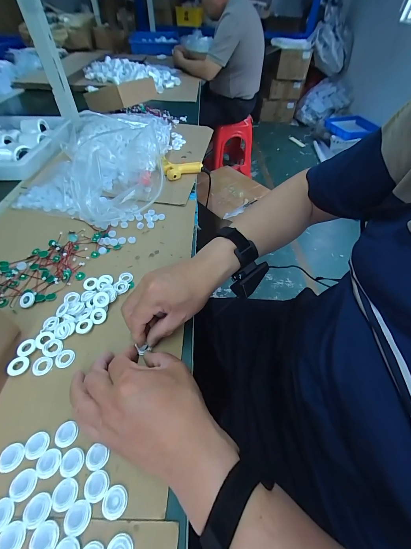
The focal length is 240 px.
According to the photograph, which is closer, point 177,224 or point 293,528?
point 293,528

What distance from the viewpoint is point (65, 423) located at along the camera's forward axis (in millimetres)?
285

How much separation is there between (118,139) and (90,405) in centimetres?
65.3

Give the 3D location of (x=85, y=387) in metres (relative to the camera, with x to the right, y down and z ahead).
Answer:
(-0.136, 0.123, 0.282)

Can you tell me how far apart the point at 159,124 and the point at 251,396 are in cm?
76.2

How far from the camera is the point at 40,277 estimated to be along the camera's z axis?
0.404 metres

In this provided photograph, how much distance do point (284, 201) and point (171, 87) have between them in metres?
1.187

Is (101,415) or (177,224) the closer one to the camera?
(101,415)

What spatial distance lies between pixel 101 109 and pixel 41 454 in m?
1.064

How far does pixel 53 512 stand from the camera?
0.245 metres

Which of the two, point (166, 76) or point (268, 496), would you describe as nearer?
point (268, 496)

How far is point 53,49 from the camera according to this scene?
1.996 ft

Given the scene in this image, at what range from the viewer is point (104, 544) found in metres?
0.234

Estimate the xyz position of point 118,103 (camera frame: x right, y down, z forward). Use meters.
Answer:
(-0.329, -0.651, 0.836)

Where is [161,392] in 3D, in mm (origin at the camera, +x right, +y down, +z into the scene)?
(-44, 114, 250)

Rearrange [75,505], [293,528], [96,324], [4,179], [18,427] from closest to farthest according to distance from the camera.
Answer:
[293,528]
[75,505]
[18,427]
[96,324]
[4,179]

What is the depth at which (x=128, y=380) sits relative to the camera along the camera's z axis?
0.831 ft

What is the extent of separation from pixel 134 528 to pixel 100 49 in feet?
8.323

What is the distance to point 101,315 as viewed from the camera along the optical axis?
0.364 meters

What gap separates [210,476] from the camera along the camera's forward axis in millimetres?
219

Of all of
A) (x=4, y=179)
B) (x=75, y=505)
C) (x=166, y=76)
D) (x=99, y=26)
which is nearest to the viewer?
(x=75, y=505)

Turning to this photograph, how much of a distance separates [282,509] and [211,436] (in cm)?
7.2

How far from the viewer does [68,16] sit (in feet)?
4.890
